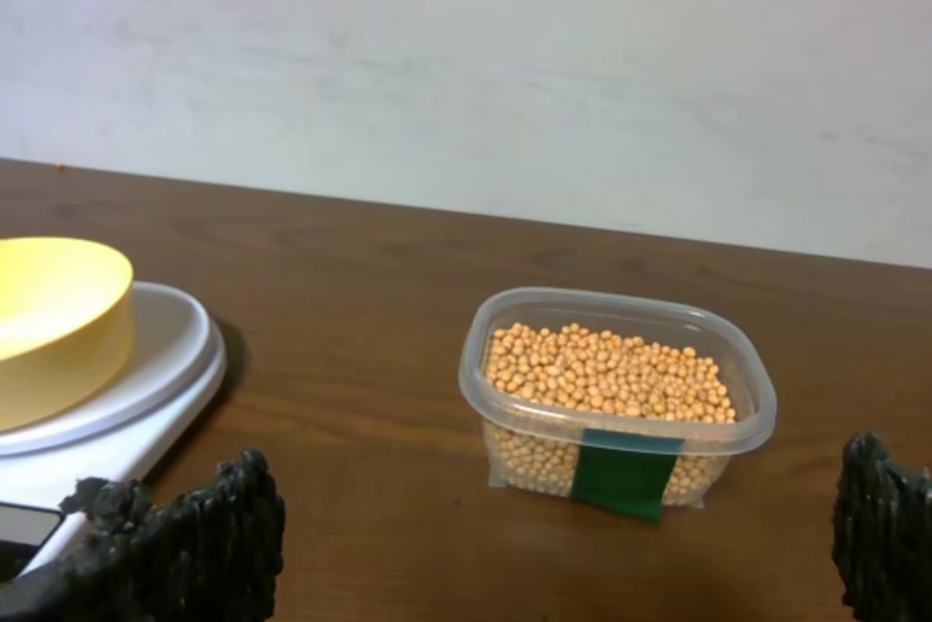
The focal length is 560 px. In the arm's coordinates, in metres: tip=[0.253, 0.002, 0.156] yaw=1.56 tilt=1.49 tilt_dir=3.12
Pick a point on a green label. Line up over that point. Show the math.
Green label: at (622, 476)
Spot straight below the gripper: below the picture
Error right in the picture ≈ 0.050 m
Error up in the picture ≈ 0.134 m
Picture right, in the arm's axes = (cos(yaw), sin(yaw)) = (cos(1.56), sin(1.56)) = (0.011, 1.000)
Picture up, in the arm's axes = (-sin(yaw), cos(yaw)) = (-1.000, 0.011)
Move = error right × picture right + error up × picture up = 0.050 × (0.011, 1.000) + 0.134 × (-1.000, 0.011) = (-0.133, 0.051) m
Target = tip + move = (0.253, 0.002) + (-0.133, 0.051) = (0.120, 0.053) m
Length of the move = √((-0.133)² + 0.051²) = 0.142 m
Lined up already (within 0.02 m)? 0.142 ≥ 0.02, so no
